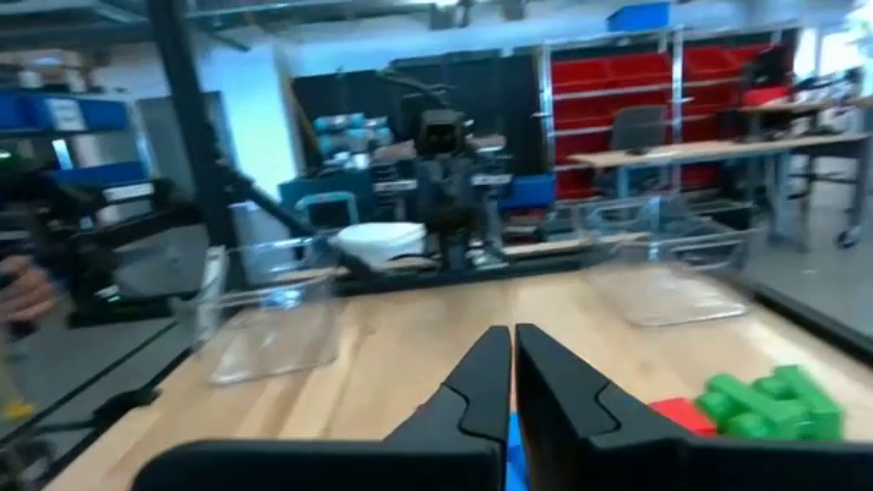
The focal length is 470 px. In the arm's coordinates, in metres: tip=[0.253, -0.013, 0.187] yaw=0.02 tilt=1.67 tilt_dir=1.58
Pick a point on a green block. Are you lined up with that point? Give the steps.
Green block: at (782, 413)
Going straight down, the gripper lands: below the image
Gap right in the image ≈ 0.193 m
Gap up in the image ≈ 0.191 m
Image right, in the arm's axes = (cos(yaw), sin(yaw)) = (cos(0.02), sin(0.02)) = (1.000, 0.020)
Image up, in the arm's axes = (-sin(yaw), cos(yaw)) = (-0.020, 1.000)
Move = gap right × image right + gap up × image up = 0.193 × (1.000, 0.020) + 0.191 × (-0.020, 1.000) = (0.189, 0.195) m
Target = tip + move = (0.253, -0.013) + (0.189, 0.195) = (0.442, 0.182) m
Length of the move = √(0.189² + 0.195²) = 0.272 m
Lined up (within 0.02 m)? 0.272 ≥ 0.02, so no
